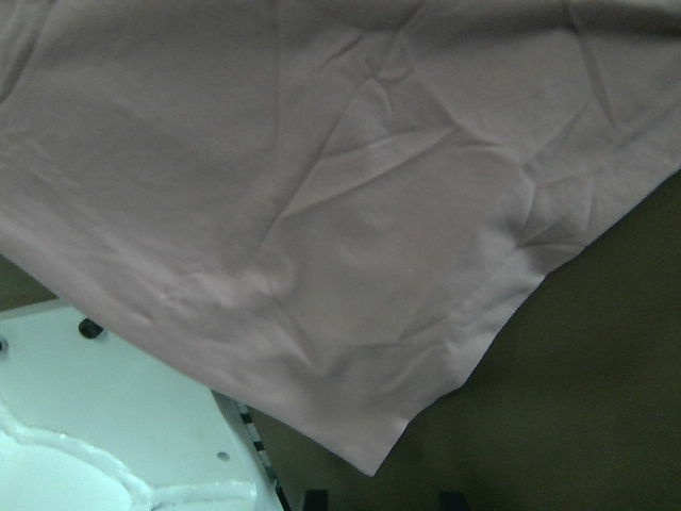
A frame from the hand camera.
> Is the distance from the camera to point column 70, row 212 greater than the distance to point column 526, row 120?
yes
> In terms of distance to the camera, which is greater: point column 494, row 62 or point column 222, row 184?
point column 222, row 184
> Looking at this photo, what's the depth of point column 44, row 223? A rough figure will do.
22 cm
